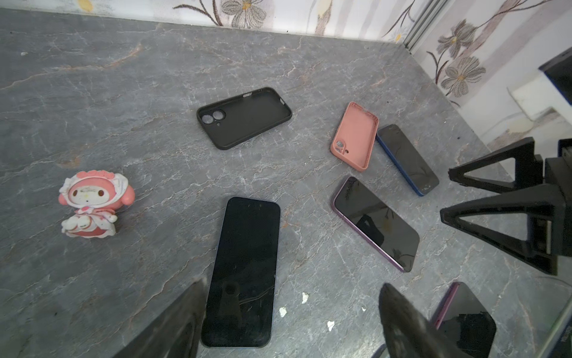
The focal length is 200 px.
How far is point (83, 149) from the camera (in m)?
0.239
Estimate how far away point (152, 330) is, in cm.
6.3
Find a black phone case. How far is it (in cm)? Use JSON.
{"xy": [255, 111], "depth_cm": 34.2}
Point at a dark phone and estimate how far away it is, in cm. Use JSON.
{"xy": [237, 325], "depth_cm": 20.3}
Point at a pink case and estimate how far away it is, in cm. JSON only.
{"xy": [354, 138], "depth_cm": 38.8}
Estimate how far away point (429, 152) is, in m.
0.445
